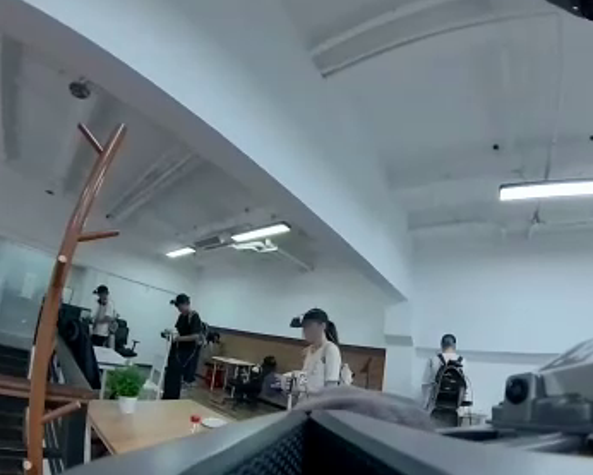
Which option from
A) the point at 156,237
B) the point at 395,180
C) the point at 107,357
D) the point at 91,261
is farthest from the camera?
the point at 156,237

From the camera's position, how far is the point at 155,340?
505.5cm

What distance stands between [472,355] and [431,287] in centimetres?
110.5

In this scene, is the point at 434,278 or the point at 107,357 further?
the point at 434,278

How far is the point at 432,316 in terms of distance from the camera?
10.654ft

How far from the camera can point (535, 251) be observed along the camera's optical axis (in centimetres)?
279.5

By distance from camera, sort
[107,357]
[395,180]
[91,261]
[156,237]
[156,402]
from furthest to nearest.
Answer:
[156,237]
[91,261]
[395,180]
[107,357]
[156,402]

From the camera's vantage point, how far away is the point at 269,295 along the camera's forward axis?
16.283 ft

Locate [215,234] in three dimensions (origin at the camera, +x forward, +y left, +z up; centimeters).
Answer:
(468.5, 150.1, 8.3)

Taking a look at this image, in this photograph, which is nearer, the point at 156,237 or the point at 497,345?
the point at 497,345

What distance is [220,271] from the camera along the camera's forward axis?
5950 mm

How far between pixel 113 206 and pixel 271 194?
4.586 m

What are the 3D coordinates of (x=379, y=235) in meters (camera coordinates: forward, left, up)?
(2.641, -0.866, 0.029)

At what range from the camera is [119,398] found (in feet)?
3.429

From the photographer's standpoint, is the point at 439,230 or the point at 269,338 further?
the point at 269,338

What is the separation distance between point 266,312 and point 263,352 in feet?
2.528

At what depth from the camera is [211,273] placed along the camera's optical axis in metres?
6.084

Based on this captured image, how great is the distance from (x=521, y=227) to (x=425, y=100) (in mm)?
2281

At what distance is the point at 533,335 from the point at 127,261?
7186 mm

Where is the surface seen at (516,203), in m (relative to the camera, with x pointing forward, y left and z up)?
(2.696, -2.739, 0.515)

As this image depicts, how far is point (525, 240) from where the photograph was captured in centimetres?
292.0

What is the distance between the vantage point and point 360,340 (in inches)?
147.22

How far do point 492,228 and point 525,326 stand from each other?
1385mm
